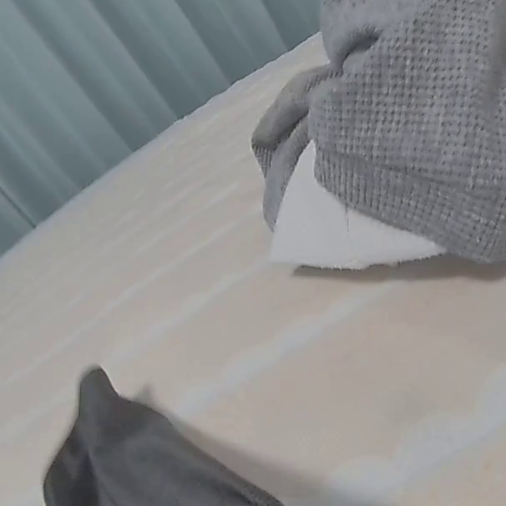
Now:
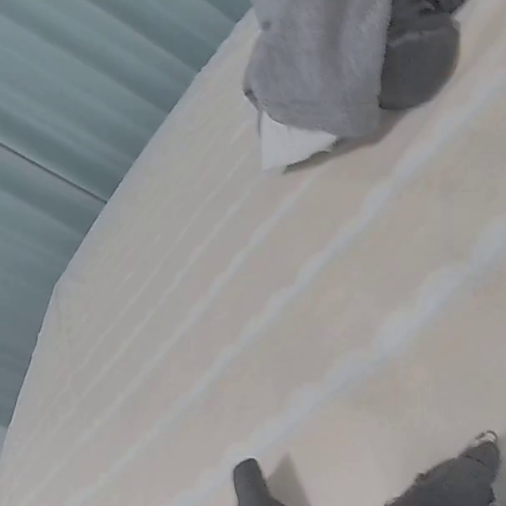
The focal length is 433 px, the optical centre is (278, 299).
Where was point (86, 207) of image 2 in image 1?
[11, 223]
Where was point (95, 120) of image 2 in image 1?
[53, 135]
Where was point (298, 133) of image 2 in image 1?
[364, 224]
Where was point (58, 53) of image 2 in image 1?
[40, 51]
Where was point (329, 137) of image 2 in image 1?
[426, 247]
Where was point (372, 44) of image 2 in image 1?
out of view
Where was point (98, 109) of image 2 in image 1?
[59, 125]
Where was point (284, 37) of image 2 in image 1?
[415, 52]
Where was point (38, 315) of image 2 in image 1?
out of view
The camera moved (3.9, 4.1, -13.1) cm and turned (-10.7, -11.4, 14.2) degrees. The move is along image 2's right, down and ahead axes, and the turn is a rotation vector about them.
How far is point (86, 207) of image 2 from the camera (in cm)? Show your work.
In image 1: (11, 223)
Lens distortion: too large to triangulate
Estimated depth ≈ 159.8 cm
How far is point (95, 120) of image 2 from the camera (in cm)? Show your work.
In image 1: (53, 135)
Lens distortion: too large to triangulate
Estimated depth ≈ 139.6 cm
